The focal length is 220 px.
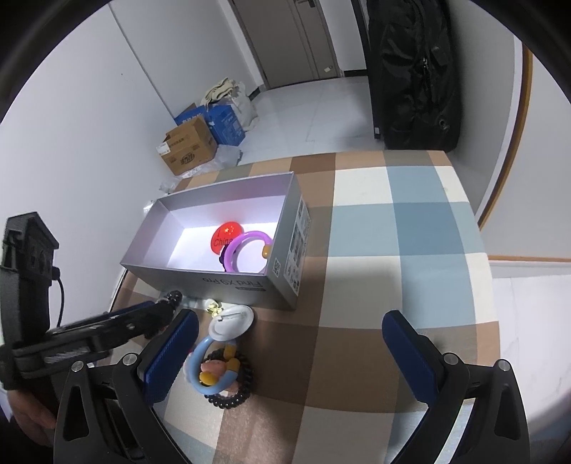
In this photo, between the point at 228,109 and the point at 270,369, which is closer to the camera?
the point at 270,369

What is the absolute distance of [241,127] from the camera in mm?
1281

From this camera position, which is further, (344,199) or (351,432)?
(344,199)

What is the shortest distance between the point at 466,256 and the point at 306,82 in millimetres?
2429

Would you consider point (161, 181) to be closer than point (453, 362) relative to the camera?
No

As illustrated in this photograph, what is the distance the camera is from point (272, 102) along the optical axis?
1661mm

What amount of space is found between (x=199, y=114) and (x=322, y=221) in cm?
121.1

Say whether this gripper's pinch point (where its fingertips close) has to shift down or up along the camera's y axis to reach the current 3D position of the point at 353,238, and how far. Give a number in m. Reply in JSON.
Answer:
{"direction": "up", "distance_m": 0.045}

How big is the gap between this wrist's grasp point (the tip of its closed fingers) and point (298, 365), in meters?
0.052

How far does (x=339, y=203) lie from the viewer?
22.2 cm

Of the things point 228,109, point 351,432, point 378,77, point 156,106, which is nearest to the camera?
point 351,432

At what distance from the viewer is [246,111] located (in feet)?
4.318

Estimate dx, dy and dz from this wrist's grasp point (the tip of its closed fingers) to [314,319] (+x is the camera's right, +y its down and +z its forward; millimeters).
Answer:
(16, 19, 33)

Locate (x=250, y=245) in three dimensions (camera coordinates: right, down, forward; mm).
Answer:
(-42, -2, 222)

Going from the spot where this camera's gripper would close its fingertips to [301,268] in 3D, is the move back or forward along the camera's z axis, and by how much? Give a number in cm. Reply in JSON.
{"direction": "forward", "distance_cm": 5.9}

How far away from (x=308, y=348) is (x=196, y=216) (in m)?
0.196

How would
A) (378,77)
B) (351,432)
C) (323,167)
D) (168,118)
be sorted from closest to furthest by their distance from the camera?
(351,432) < (323,167) < (378,77) < (168,118)

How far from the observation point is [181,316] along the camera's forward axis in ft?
0.311

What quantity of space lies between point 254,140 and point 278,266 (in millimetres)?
1344

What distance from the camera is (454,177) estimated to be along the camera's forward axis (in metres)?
0.194

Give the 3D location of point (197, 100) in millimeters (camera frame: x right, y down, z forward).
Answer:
(-670, -1048, 1202)

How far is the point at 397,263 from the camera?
16.7 centimetres

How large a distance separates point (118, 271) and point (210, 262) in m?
0.949

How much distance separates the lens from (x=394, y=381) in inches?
4.65

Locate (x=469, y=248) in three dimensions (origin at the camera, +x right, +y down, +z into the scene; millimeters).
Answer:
(157, 1, 148)

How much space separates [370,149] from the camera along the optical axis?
91.1 cm

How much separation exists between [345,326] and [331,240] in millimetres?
81
